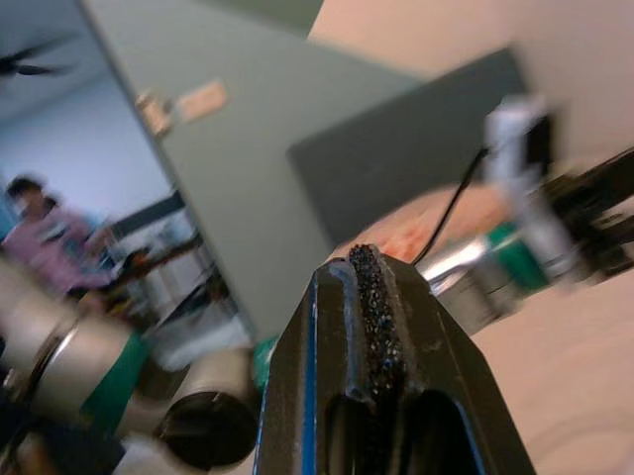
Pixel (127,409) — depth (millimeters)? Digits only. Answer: 271
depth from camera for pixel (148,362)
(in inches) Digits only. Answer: 11.6
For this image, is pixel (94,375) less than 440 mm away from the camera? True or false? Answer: True.
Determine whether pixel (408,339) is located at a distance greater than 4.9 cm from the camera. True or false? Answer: True.
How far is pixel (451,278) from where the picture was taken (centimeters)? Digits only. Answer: 26.6
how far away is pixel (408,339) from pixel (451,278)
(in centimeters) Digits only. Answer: 21.4
